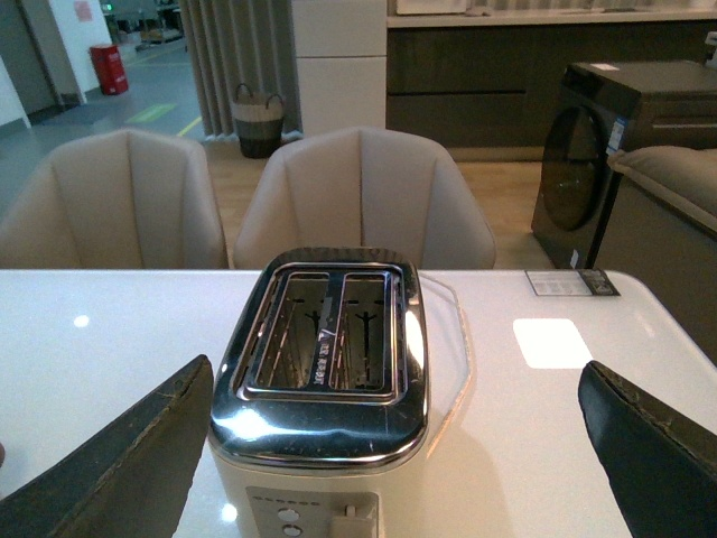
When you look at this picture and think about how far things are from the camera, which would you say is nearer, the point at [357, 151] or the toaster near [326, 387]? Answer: The toaster near [326, 387].
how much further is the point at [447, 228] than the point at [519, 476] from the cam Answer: Around 42.4 centimetres, I think.
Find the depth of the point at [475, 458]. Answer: Roughly 47.3 centimetres from the viewpoint.
